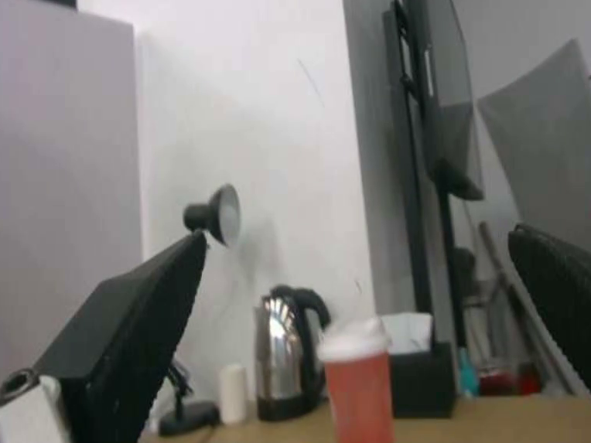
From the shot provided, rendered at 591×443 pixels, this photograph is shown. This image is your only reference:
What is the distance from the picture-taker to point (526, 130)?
1.544 metres

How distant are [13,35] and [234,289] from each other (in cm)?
91.6

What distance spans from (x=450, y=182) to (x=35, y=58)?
132.8 centimetres

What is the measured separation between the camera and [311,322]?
0.986 metres

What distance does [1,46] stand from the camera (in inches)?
47.22

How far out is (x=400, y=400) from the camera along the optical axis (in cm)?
77.3

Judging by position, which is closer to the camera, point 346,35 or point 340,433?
point 340,433

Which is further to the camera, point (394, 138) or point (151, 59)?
point (151, 59)

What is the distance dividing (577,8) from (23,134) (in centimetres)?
326.8

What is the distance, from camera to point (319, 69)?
40.37 inches

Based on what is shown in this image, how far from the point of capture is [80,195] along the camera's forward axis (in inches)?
50.50

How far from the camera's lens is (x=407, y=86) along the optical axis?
103.8 centimetres

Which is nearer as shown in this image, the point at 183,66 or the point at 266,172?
the point at 266,172

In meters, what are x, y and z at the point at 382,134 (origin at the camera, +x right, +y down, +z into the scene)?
(0.263, -0.197, 1.107)

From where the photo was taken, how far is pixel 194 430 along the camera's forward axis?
94.9 centimetres

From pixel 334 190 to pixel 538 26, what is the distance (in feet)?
8.455

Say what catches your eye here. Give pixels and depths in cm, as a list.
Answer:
- cup (359, 401): 41.1 cm

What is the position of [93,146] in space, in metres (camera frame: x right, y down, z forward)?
(-0.684, -0.193, 1.324)
